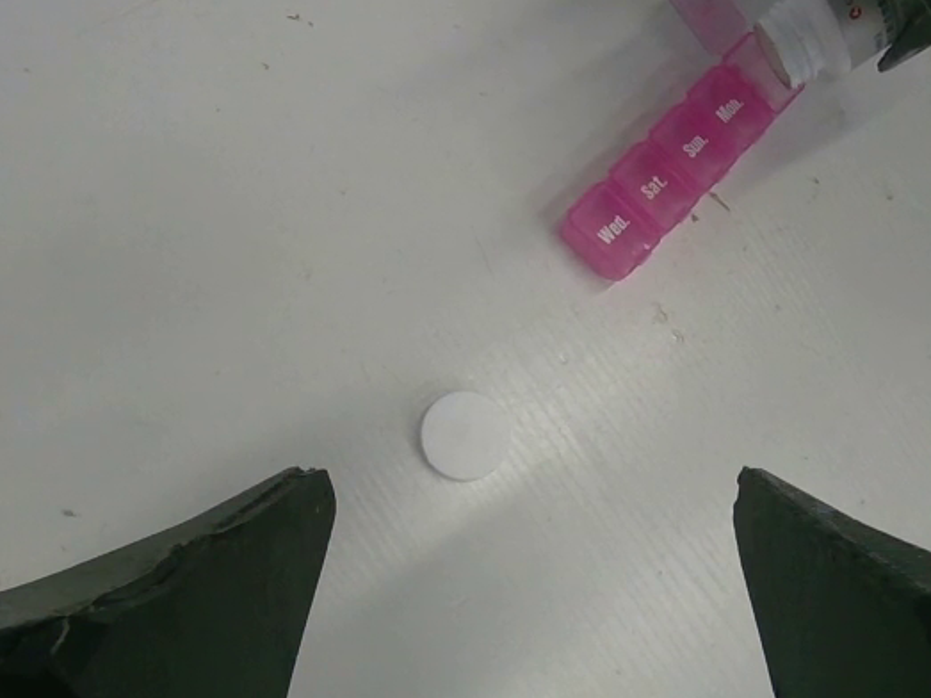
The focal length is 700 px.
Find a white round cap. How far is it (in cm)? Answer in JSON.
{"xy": [465, 431], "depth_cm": 30.7}
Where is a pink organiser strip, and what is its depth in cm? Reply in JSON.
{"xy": [691, 150], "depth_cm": 32.1}
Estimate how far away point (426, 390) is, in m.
0.307
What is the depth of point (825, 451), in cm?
34.0
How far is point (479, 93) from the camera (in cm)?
32.9
